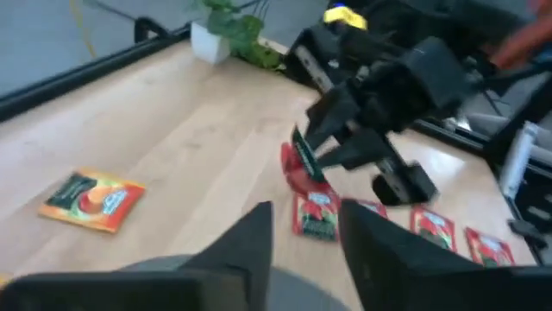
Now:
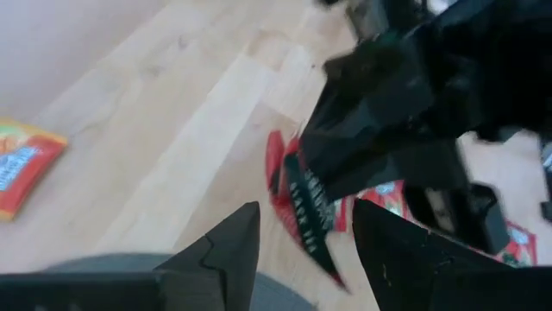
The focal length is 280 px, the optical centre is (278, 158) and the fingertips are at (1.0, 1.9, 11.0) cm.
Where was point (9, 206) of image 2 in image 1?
[113, 224]
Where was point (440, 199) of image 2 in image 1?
[391, 177]
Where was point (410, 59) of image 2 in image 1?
[344, 93]
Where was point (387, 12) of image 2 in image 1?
[330, 78]
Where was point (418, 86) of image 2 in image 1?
[351, 103]
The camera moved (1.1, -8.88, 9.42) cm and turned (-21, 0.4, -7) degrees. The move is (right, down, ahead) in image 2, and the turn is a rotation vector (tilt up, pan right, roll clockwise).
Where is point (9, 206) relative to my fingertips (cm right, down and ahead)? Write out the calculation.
Same point in image 1: (113, 224)
Lens distortion: small
Corrected for the turn = (113, 224) rotated by (21, -0.4, 7) degrees = (111, 100)
Shift in y = 100 - 206 = -106 px
Pixels from centre = 100 - 158 = -58 px
Depth = (focal length × move down - pixels from centre × move ahead) / shift = (280 × (-8.88) - (-58) × 9.42) / (-106) = (-2486.4 - (-546.36)) / (-106) = -1940.04 / (-106) = 18.3 cm
Right of the camera ≈ -17.8 cm
Down from the camera ≈ 3.1 cm
Offset = (right, down, depth) - fingertips = (-17.8, 3.1, 18.3) - (1.0, 1.9, 11.0) = (-18.8, 1.2, 7.3) cm
Between the fingers? no
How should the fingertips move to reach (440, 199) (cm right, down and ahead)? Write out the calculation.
Same point in image 1: (391, 177)
Lens distortion: small
Corrected for the turn = (391, 177) rotated by (21, -0.4, 7) degrees = (396, 87)
Shift in y = 87 - 199 = -112 px
Pixels from centre = 87 - 158 = -71 px
Depth = (focal length × move down - pixels from centre × move ahead) / shift = (280 × (-8.88) - (-71) × 9.42) / (-112) = (-2486.4 - (-668.82)) / (-112) = -1817.58 / (-112) = 16.2 cm
Right of the camera = (x - centre x) × depth / focal length = (440 - 278) × 16.2 / 280 = 9.4 cm
Down from the camera = (y - centre y) × depth / focal length = (199 - 158) × 16.2 / 280 = 2.4 cm
Offset = (right, down, depth) - fingertips = (9.4, 2.4, 16.2) - (1.0, 1.9, 11.0) = (8.4, 0.5, 5.2) cm
Between the fingers? no
